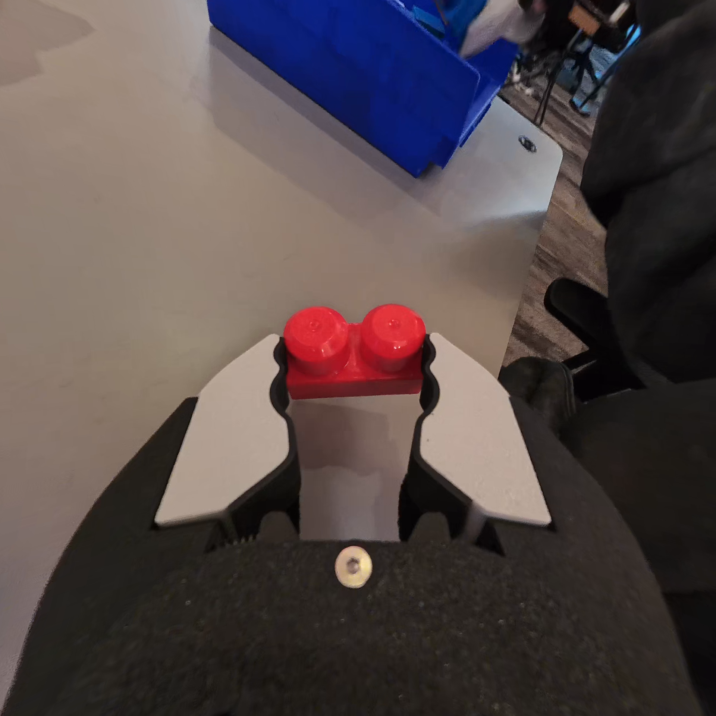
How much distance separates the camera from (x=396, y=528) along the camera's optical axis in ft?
0.602

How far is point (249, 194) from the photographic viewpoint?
0.242m

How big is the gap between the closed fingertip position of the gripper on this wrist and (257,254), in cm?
12.8

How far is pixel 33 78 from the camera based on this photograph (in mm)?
215

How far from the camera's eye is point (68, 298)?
0.170 meters

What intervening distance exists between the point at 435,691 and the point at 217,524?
0.045 metres

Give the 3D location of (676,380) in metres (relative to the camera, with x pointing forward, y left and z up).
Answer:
(0.324, -0.344, -0.025)

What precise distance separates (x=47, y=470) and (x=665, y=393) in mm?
432

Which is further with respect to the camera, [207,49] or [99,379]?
[207,49]

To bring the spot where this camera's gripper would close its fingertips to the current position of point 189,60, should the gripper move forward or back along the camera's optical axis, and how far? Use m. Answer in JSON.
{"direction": "forward", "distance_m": 0.134}

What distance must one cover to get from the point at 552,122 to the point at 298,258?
3404 millimetres

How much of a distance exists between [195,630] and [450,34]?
415mm

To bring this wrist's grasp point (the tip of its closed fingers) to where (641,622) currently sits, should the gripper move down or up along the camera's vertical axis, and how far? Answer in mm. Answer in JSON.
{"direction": "down", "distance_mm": 50}

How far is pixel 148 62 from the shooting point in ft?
0.849

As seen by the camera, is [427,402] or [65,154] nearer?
[427,402]

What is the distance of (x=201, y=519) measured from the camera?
6.0cm

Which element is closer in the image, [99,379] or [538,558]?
[538,558]

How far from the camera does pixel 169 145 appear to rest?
23.4 cm

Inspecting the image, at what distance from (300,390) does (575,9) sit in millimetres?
1690

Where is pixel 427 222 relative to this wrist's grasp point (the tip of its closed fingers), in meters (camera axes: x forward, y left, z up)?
(0.165, -0.072, 0.130)

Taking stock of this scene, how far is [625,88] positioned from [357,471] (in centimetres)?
43.1

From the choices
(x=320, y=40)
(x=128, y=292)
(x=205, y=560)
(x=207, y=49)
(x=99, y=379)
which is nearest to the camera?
(x=205, y=560)

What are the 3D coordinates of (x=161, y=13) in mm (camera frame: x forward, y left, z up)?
(289, 189, 331)

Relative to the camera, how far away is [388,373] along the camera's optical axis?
5.13 inches

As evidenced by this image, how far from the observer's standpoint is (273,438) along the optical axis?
7.7 centimetres

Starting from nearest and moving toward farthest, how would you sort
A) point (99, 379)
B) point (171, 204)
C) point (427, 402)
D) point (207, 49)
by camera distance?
1. point (427, 402)
2. point (99, 379)
3. point (171, 204)
4. point (207, 49)

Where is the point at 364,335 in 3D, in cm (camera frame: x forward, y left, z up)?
(12.3, -0.3, 0.9)
